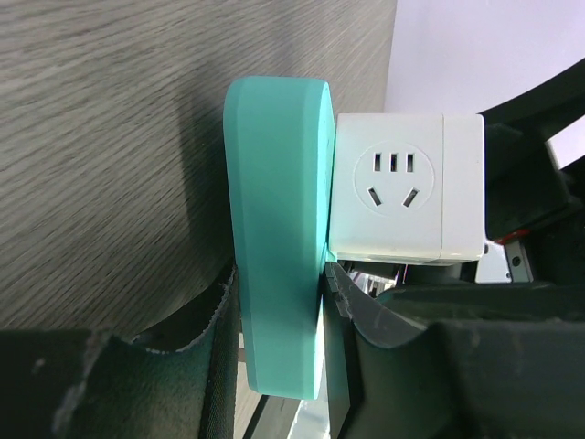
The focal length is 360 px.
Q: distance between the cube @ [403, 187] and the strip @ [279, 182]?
0.056 m

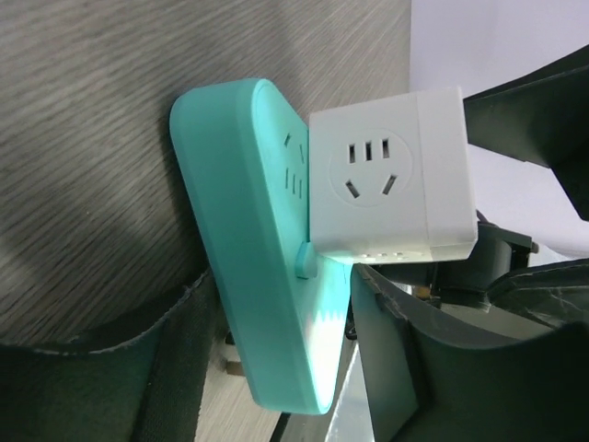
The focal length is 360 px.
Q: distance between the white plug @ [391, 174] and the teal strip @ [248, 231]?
0.058 m

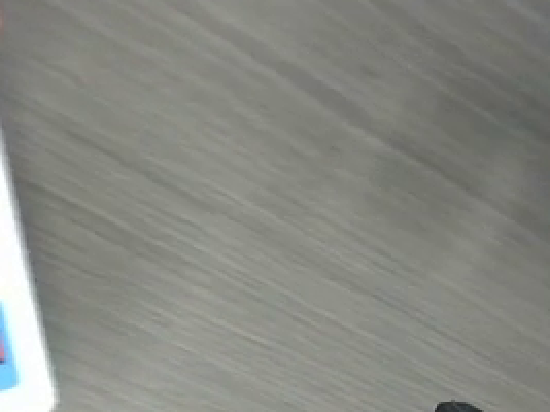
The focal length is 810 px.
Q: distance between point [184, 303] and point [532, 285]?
0.170 m

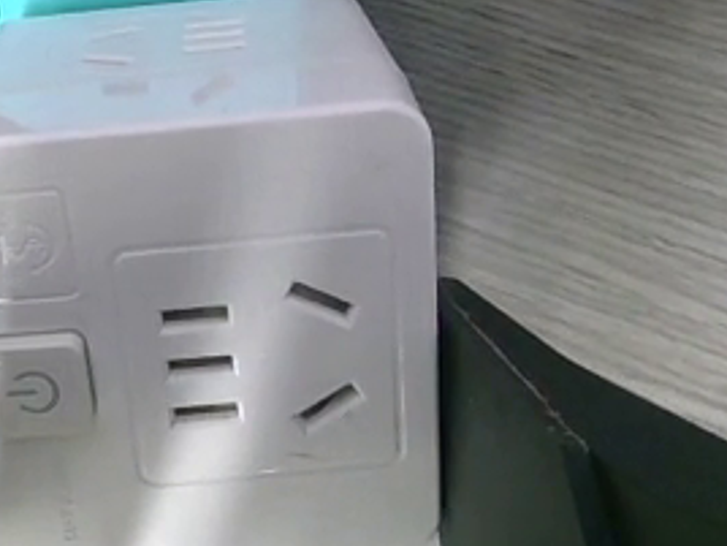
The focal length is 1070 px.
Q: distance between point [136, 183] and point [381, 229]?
0.026 m

